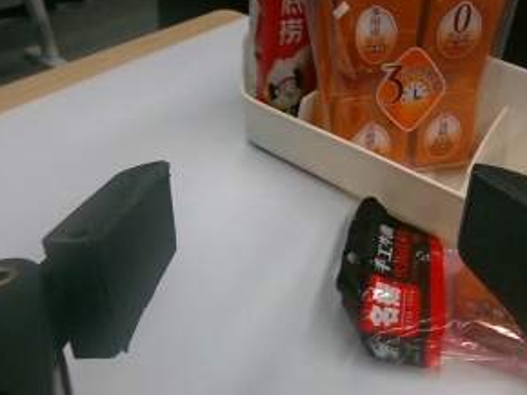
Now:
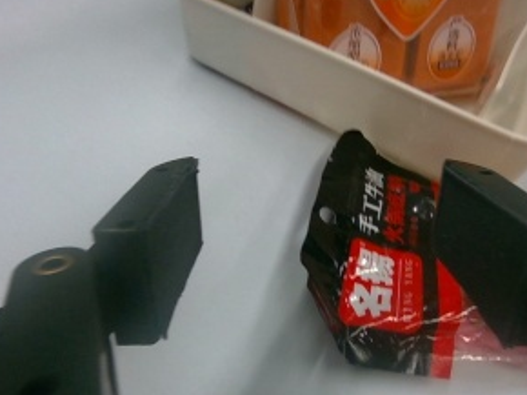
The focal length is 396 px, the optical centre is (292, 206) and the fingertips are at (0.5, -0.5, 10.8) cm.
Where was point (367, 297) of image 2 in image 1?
[381, 314]
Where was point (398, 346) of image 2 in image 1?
[406, 347]
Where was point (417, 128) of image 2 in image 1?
[415, 195]
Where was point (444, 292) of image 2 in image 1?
[435, 311]
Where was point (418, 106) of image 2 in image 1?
[415, 181]
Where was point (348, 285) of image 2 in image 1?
[368, 306]
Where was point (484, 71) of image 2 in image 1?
[470, 149]
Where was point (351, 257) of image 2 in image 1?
[370, 287]
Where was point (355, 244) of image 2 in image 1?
[372, 278]
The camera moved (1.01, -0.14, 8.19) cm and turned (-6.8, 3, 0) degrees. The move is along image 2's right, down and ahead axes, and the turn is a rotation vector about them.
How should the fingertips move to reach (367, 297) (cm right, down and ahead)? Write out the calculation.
Match in image 1: (381, 314)
Lens distortion: small
Corrected for the turn = (381, 314) rotated by (6.8, -3, 0) degrees = (358, 264)
Shift in y = 264 − 297 = -33 px
Pixels from centre = 264 − 206 = 58 px
Depth = (focal length × move down − pixels from centre × move ahead) / shift = (396 × (-0.14) − 58 × 8.19) / (-33) = (-55.44 − 475.02) / (-33) = -530.46 / (-33) = 16.1 cm
Right of the camera = (x − centre x) × depth / focal length = (367 − 292) × 16.1 / 396 = 3.0 cm
Down from the camera = (y − centre y) × depth / focal length = (297 − 206) × 16.1 / 396 = 3.7 cm
From the fingertips = (right, down, depth) − fingertips = (3.0, 3.7, 16.1) − (0.5, -0.5, 10.8) = (2.5, 4.2, 5.3) cm
Is that point where the fingertips would close? no
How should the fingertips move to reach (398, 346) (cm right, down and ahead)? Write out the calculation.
Match in image 1: (406, 347)
Lens distortion: small
Corrected for the turn = (406, 347) rotated by (6.8, -3, 0) degrees = (380, 294)
Shift in y = 294 − 346 = -52 px
Pixels from centre = 294 − 206 = 88 px
Depth = (focal length × move down − pixels from centre × move ahead) / shift = (396 × (-0.14) − 88 × 8.19) / (-52) = (-55.44 − 720.72) / (-52) = -776.16 / (-52) = 14.9 cm
Right of the camera = (x − centre x) × depth / focal length = (398 − 292) × 14.9 / 396 = 4.0 cm
Down from the camera = (y − centre y) × depth / focal length = (346 − 206) × 14.9 / 396 = 5.3 cm
From the fingertips = (right, down, depth) − fingertips = (4.0, 5.3, 14.9) − (0.5, -0.5, 10.8) = (3.5, 5.8, 4.1) cm
Is that point where the fingertips would close? no
